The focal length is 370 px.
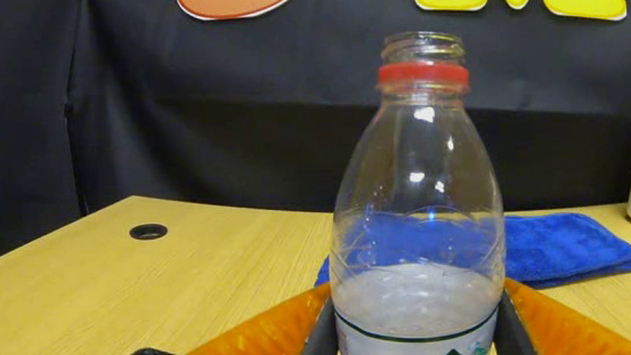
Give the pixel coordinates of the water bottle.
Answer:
(417, 267)

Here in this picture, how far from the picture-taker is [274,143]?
0.538 m

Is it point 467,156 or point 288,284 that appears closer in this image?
point 467,156

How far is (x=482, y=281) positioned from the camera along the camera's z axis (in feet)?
0.312

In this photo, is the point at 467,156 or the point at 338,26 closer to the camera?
the point at 467,156

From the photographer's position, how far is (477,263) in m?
0.094

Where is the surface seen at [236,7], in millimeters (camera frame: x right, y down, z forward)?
(-143, -293, 510)

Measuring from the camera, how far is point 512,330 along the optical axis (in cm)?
9.3

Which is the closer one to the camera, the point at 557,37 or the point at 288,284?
the point at 288,284

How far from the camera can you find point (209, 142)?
1.856 ft

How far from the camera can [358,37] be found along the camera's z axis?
46.9cm

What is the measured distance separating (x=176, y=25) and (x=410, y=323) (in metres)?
0.611

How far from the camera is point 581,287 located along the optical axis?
252mm

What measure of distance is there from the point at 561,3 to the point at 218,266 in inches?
22.99

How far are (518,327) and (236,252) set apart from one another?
35.1 cm

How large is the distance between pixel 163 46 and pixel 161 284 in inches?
17.00

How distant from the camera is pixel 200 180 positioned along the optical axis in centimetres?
58.9

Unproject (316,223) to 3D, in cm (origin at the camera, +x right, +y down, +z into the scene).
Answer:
(0.0, 7.2, 50.1)
